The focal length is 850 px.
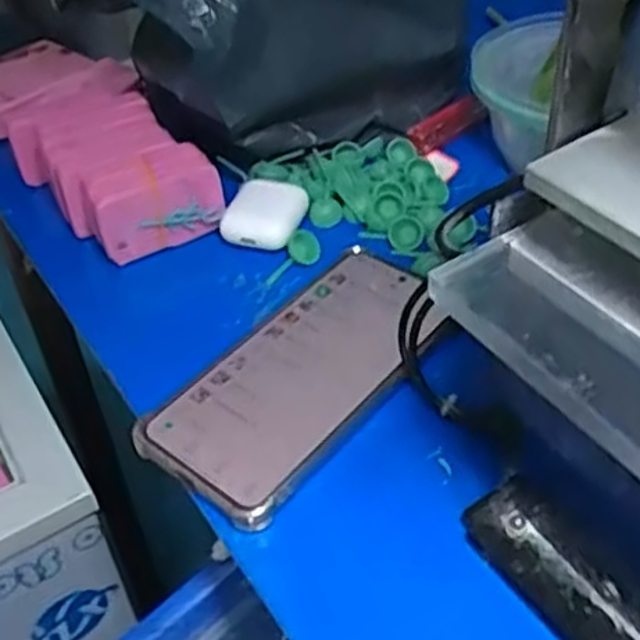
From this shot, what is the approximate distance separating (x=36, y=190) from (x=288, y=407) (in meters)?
0.255

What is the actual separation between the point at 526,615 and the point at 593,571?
0.110 ft

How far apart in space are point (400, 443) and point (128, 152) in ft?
0.774

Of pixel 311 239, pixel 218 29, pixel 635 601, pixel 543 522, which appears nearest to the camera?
pixel 635 601

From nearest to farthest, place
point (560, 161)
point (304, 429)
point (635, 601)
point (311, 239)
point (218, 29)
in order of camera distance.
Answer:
point (560, 161), point (635, 601), point (304, 429), point (218, 29), point (311, 239)

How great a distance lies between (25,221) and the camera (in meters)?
0.527

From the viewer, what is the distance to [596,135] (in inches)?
8.57

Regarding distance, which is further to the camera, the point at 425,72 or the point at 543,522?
the point at 425,72

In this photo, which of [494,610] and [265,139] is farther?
[265,139]

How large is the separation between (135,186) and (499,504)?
0.829ft

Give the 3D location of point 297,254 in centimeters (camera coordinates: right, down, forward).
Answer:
(-1.2, -3.7, 47.4)

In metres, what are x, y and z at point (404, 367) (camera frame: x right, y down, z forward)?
(0.039, 0.021, 0.395)

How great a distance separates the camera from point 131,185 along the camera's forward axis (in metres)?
0.457

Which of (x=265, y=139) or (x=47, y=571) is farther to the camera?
(x=47, y=571)

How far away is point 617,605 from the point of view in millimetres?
303

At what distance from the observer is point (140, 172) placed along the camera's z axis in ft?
1.523

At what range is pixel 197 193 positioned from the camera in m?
0.471

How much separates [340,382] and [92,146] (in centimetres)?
22.3

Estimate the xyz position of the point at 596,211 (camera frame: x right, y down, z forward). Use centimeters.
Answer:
(6.3, -2.5, 19.2)

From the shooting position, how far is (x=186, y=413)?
15.25 inches

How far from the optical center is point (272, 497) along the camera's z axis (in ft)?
1.149

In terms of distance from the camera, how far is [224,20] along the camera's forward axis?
43.1 cm

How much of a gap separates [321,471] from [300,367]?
0.051m
